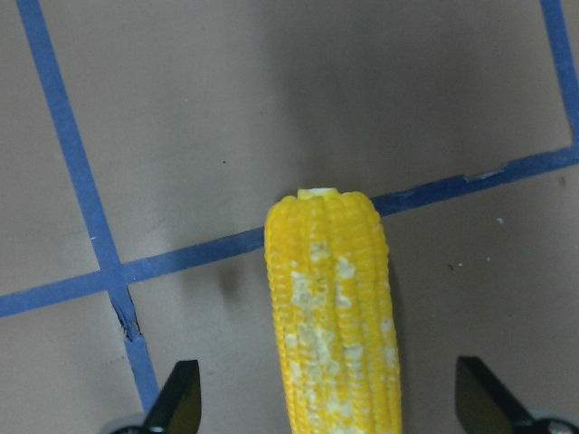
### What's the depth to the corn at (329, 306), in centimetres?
15.6 cm.

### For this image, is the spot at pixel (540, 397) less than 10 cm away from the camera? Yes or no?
No.

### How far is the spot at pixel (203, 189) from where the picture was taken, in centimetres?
19.7 cm.

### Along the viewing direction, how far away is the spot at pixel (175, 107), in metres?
0.194 m.

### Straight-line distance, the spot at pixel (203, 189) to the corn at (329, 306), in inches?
3.3 in.

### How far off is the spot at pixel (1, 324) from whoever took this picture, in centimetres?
19.8 cm.

